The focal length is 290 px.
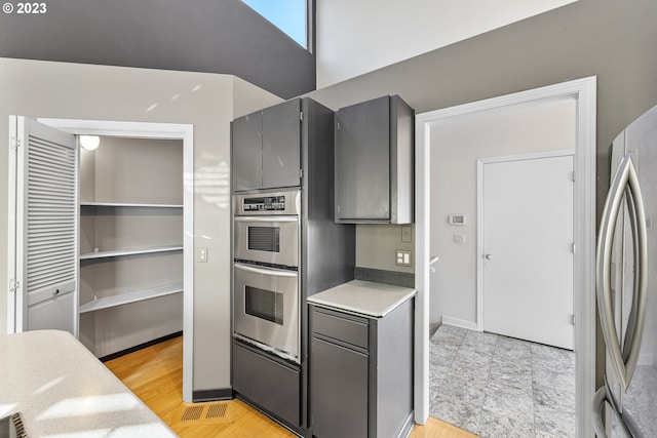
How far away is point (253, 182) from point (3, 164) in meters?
1.76

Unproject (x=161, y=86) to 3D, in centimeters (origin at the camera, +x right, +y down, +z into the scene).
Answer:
(-131, -104, 224)

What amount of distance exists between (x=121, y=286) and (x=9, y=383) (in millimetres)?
2495

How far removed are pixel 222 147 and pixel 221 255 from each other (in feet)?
2.86

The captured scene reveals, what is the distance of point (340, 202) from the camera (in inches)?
78.9

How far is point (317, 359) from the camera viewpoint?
177 centimetres

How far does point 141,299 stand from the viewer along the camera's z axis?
287 cm

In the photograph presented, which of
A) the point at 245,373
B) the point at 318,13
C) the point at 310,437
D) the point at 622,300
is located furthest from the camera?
the point at 318,13

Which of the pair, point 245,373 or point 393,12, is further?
point 393,12

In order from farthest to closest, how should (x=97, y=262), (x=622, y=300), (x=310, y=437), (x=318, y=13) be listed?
(x=318, y=13) → (x=97, y=262) → (x=310, y=437) → (x=622, y=300)

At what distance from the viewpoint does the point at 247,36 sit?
11.3 feet

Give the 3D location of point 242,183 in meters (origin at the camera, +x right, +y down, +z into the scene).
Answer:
(-0.66, -0.28, 2.19)

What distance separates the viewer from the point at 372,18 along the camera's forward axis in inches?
141

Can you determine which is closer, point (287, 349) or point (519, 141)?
point (287, 349)

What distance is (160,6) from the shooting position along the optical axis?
9.10ft

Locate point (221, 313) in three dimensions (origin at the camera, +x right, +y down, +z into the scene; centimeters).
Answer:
(-85, 75, 228)

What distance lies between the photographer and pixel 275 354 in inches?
77.5

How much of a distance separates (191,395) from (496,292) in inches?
129

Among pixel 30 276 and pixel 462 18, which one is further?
pixel 462 18

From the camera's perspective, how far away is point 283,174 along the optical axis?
6.34ft

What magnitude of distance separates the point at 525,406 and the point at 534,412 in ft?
0.22

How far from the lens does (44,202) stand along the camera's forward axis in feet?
6.26

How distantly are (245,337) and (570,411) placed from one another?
2.44m
